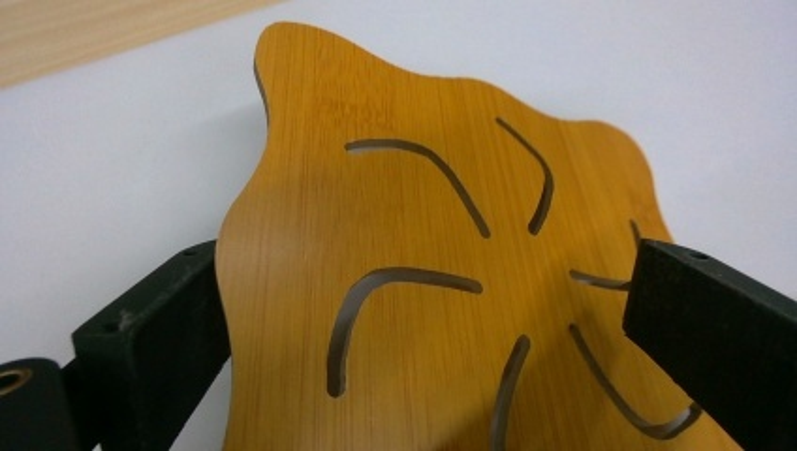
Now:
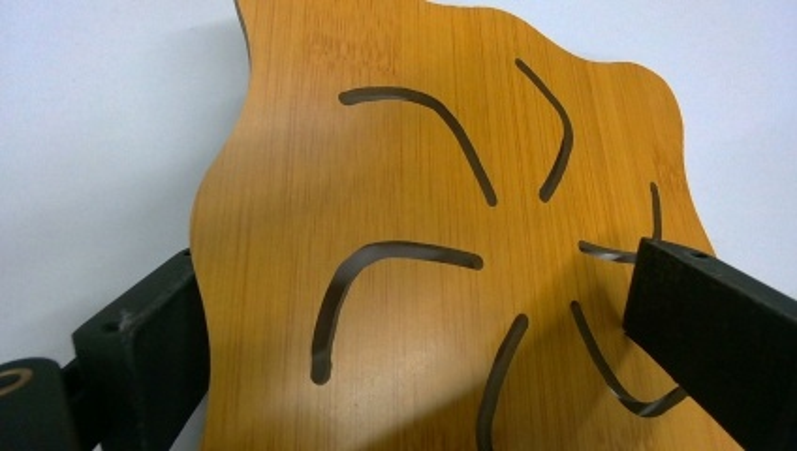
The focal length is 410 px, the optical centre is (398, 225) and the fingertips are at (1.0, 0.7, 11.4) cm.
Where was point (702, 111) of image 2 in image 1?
[666, 160]
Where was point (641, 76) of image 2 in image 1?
[608, 131]
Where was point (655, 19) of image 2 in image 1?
[615, 82]
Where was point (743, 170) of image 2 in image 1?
[710, 209]
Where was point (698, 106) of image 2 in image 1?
[662, 156]
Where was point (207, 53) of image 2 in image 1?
[228, 135]
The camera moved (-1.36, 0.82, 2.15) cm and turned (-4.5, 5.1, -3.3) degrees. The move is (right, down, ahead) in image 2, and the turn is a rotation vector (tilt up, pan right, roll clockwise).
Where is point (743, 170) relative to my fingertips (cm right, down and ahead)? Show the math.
In image 1: (710, 209)
Lens distortion: small
With the camera's turn undone = (710, 209) rotated by (4.5, -5.1, 3.3) degrees = (658, 195)
Shift in x = 658 - 743 = -85 px
Pixels from centre = 658 - 398 = 260 px
Depth = (focal length · move right - pixels from centre · move ahead) / shift = (410 · (-1.36) - 260 · 2.15) / (-85) = (-557.6 - 559) / (-85) = -1116.6 / (-85) = 13.1 cm
Right of the camera = (x - centre x) · depth / focal length = (743 - 398) · 13.1 / 410 = 11.0 cm
Down from the camera = (y - centre y) · depth / focal length = (170 - 225) · 13.1 / 410 = -1.8 cm
From the fingertips = (right, down, depth) - fingertips = (11.0, -1.8, 13.1) - (1.0, 0.7, 11.4) = (10.0, -2.5, 1.7) cm
Is that point where the fingertips would close? no
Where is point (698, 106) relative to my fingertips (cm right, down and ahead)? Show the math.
In image 1: (662, 156)
Lens distortion: small
With the camera's turn undone = (662, 156) rotated by (4.5, -5.1, 3.3) degrees = (621, 141)
Shift in x = 621 - 698 = -77 px
Pixels from centre = 621 - 398 = 223 px
Depth = (focal length · move right - pixels from centre · move ahead) / shift = (410 · (-1.36) - 223 · 2.15) / (-77) = (-557.6 - 479.45) / (-77) = -1037.05 / (-77) = 13.5 cm
Right of the camera = (x - centre x) · depth / focal length = (698 - 398) · 13.5 / 410 = 9.9 cm
Down from the camera = (y - centre y) · depth / focal length = (106 - 225) · 13.5 / 410 = -3.9 cm
From the fingertips = (right, down, depth) - fingertips = (9.9, -3.9, 13.5) - (1.0, 0.7, 11.4) = (8.9, -4.6, 2.1) cm
Is that point where the fingertips would close? no
